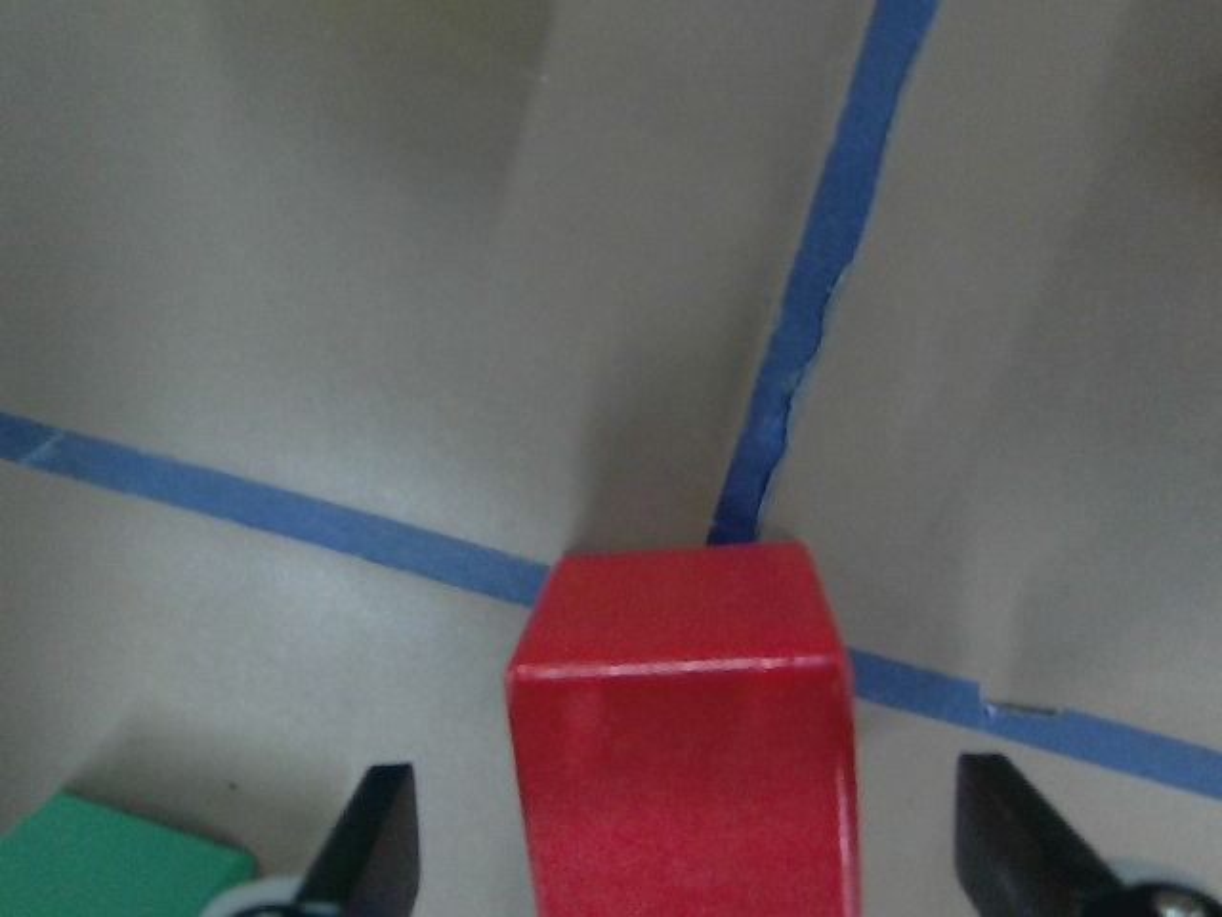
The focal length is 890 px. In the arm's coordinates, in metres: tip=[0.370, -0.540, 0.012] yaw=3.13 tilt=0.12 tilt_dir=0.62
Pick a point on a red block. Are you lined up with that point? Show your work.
Red block: at (678, 747)
Going straight down, the gripper lands at: (680, 778)
Gap right in the picture ≈ 0.001 m
Gap up in the picture ≈ 0.023 m
Picture right, in the arm's axes = (cos(yaw), sin(yaw)) = (cos(3.13), sin(3.13)) = (-1.000, 0.012)
Picture up, in the arm's axes = (-sin(yaw), cos(yaw)) = (-0.012, -1.000)
Move = gap right · picture right + gap up · picture up = 0.001 · (-1.000, 0.012) + 0.023 · (-0.012, -1.000) = (-0.001, -0.023) m
Target = tip + move = (0.370, -0.540) + (-0.001, -0.023) = (0.369, -0.563) m
Length of the move = √((-0.001)² + (-0.023)²) = 0.023 m
Lined up (within 0.02 m)? 0.023 ≥ 0.02, so no
